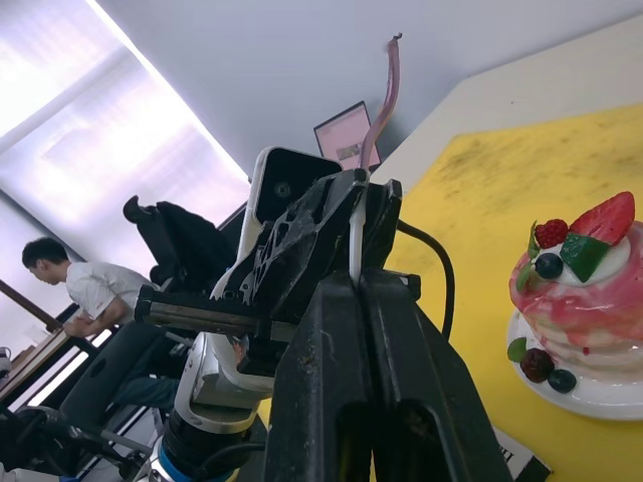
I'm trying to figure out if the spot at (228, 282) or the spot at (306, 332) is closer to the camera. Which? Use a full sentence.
Of the spot at (228, 282) and the spot at (306, 332), the one in front from the camera's view is the spot at (306, 332).

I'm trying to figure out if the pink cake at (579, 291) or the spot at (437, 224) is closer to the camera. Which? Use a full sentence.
Of the pink cake at (579, 291) and the spot at (437, 224), the one in front from the camera's view is the pink cake at (579, 291).

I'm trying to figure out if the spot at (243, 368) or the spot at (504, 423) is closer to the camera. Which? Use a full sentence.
Of the spot at (243, 368) and the spot at (504, 423), the one in front from the camera's view is the spot at (243, 368).

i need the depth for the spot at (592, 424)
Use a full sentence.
The spot at (592, 424) sits 22.2 centimetres from the camera.

